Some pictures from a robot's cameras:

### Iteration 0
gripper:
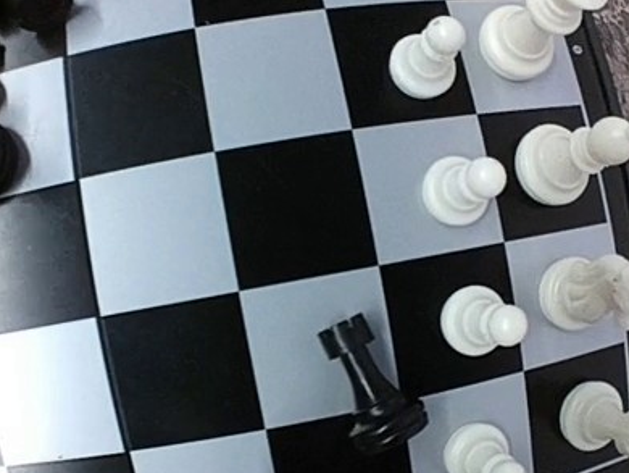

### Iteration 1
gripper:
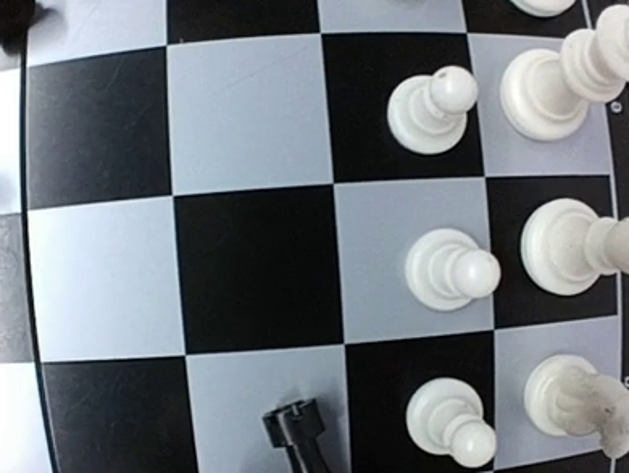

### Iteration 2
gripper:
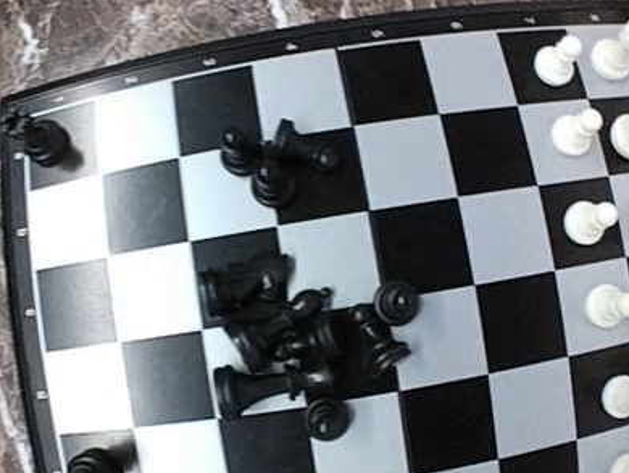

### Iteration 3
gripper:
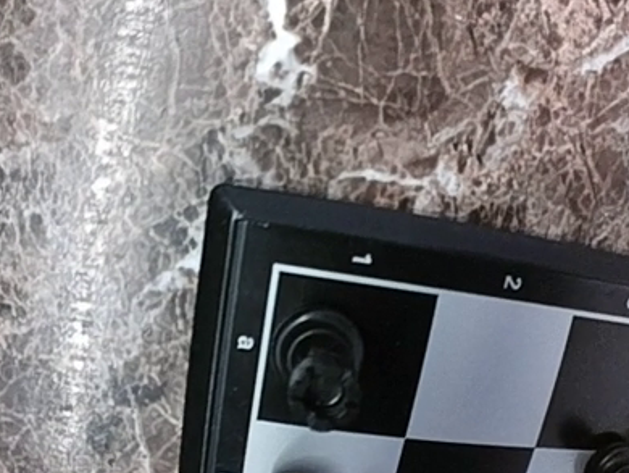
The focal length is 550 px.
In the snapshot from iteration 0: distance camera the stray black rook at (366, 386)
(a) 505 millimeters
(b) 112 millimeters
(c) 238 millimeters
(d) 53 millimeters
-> (b) 112 millimeters
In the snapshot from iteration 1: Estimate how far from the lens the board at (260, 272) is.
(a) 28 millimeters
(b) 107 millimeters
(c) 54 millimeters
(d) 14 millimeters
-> (b) 107 millimeters
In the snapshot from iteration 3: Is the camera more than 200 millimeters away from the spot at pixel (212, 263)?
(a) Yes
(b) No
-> (b) No
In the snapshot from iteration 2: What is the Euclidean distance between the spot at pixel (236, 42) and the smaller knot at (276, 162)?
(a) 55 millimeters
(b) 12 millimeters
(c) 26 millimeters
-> (a) 55 millimeters
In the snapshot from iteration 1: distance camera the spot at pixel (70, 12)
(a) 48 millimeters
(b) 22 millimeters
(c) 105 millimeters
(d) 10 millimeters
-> (c) 105 millimeters
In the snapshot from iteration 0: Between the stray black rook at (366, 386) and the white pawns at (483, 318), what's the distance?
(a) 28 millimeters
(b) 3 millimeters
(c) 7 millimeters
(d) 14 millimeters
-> (a) 28 millimeters
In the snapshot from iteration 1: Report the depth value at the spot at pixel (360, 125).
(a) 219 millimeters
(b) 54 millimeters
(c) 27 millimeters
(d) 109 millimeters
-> (d) 109 millimeters
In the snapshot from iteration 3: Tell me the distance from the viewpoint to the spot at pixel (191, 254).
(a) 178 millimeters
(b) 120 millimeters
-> (b) 120 millimeters
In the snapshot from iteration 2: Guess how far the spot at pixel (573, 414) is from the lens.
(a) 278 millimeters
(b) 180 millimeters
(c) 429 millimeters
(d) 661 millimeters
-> (b) 180 millimeters
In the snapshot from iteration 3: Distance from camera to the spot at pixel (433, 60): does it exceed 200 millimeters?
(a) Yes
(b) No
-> (b) No
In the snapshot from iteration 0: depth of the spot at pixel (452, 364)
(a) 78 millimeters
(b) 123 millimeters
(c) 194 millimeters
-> (b) 123 millimeters
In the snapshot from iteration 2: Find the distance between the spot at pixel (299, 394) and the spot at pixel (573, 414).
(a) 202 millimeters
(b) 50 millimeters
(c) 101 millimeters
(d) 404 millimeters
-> (c) 101 millimeters
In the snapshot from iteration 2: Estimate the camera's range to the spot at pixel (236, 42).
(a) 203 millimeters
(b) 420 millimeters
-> (a) 203 millimeters
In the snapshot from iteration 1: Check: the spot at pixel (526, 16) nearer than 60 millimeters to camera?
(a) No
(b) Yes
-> (a) No
